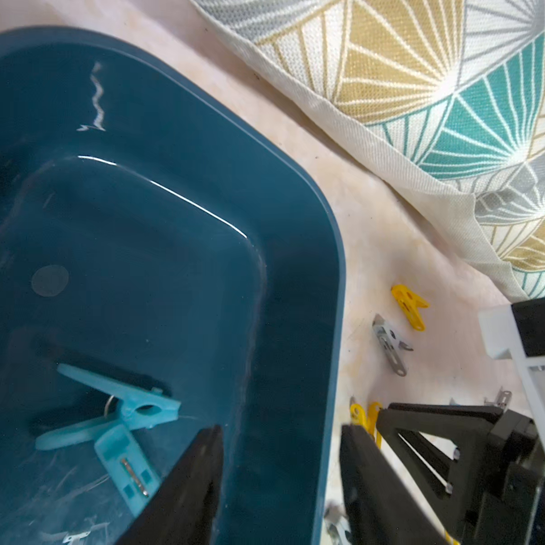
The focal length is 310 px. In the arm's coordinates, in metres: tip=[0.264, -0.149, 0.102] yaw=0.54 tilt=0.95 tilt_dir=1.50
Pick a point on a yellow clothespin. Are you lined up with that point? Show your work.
Yellow clothespin: at (409, 301)
Where the gripper would land if lowered straight down: (182, 409)
Offset right in the picture ≈ 0.229 m
Offset up in the picture ≈ 0.074 m
Picture right, in the arm's axes = (cos(yaw), sin(yaw)) = (cos(0.54), sin(0.54)) = (0.858, 0.514)
Picture up, in the arm's axes = (-sin(yaw), cos(yaw)) = (-0.514, 0.858)
Move = offset right × picture right + offset up × picture up = 0.229 × (0.858, 0.514) + 0.074 × (-0.514, 0.858) = (0.158, 0.181) m
New position = tip + move = (0.264, -0.149) + (0.158, 0.181) = (0.422, 0.032) m
Length of the move = √(0.158² + 0.181²) = 0.240 m
Lined up (within 0.02 m)? 0.240 ≥ 0.02, so no
